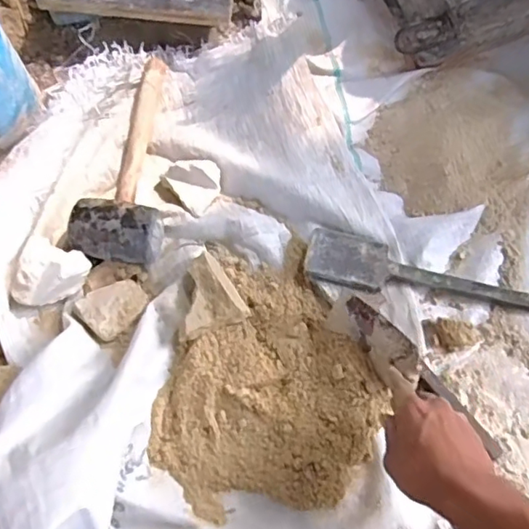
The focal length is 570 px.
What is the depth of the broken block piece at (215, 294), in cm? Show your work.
Edges: (203, 250), (202, 333)
Physical size ≈ 9.5 cm
Size in pixels = √((203 - 202)² + (333 - 250)²) = 83 px
Depth = focal length · physical size / size in pixels = 570 · 9.5 / 83 = 65.2 cm
